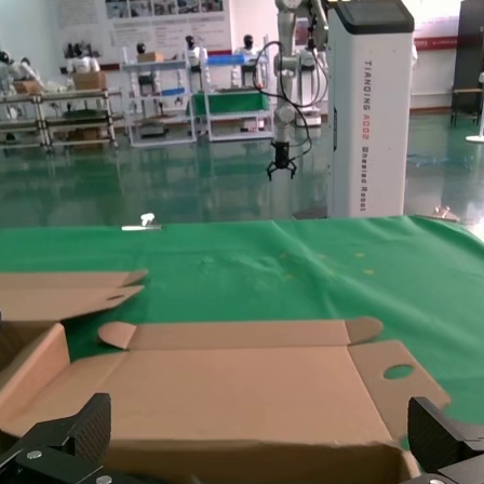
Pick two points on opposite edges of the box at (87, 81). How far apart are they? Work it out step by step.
True size ≈ 43.9 cm
Edges: (74, 82), (105, 80)
Size in pixels = √((105 − 74)² + (82 − 80)²) = 31 px
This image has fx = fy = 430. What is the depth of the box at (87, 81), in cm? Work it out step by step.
Distance = focal length × true size / size in pixels = 430 × 43.9 / 31 = 608.9 cm
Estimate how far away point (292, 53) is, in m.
1.94
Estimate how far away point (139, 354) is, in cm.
42.8
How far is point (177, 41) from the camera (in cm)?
635.1
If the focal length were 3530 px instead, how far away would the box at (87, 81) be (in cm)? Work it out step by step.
Distance = focal length × true size / size in pixels = 3530 × 43.9 / 31 = 4998.9 cm
